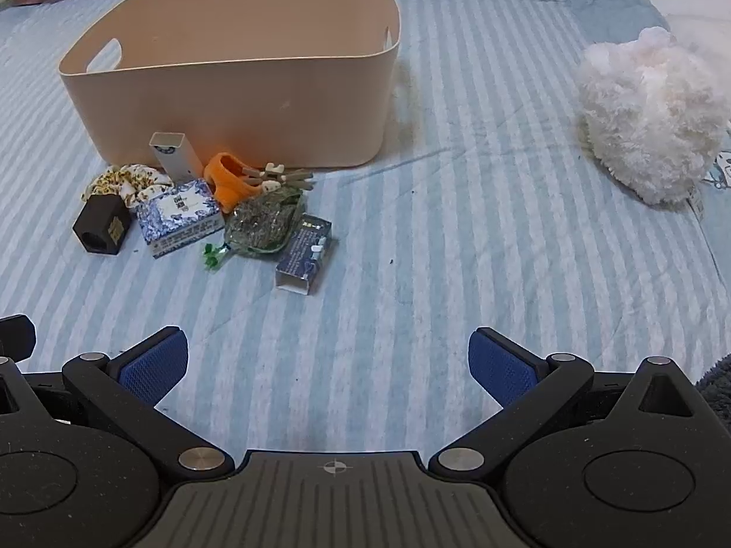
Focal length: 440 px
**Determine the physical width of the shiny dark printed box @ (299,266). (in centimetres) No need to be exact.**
3 cm.

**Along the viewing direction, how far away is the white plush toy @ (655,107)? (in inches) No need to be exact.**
12 in.

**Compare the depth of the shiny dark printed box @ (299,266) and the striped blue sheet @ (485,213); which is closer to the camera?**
The shiny dark printed box.

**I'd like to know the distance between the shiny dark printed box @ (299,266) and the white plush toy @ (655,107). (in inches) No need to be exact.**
13 in.

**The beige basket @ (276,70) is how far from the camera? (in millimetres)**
293 mm.

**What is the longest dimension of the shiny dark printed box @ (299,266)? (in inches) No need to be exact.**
2 in.

